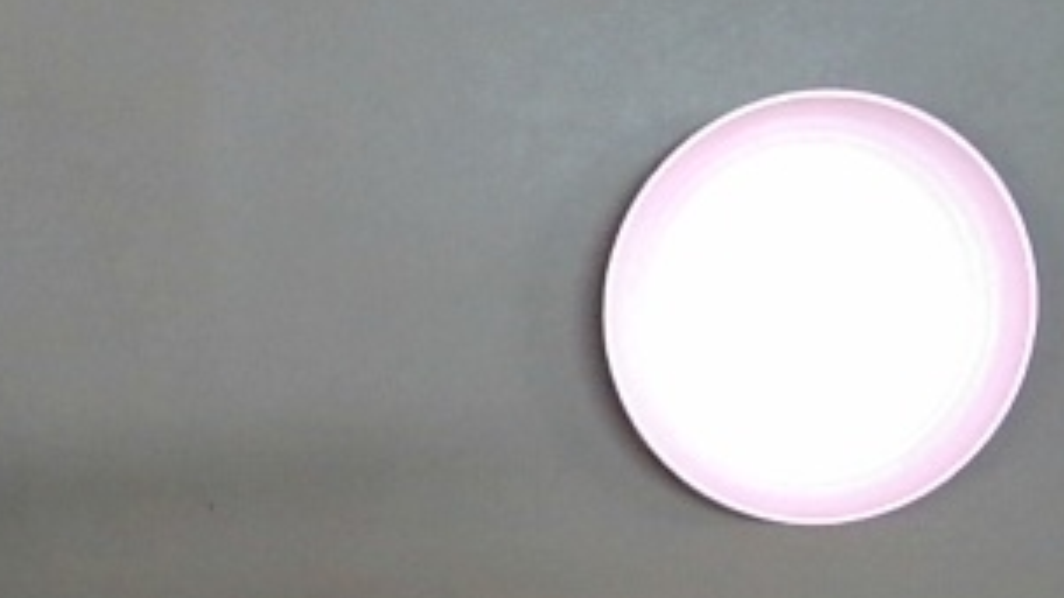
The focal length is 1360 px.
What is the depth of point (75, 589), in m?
0.66
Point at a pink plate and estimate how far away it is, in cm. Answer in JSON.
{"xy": [820, 271], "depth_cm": 62.7}
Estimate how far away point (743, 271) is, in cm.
62.7
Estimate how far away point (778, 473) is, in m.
0.64
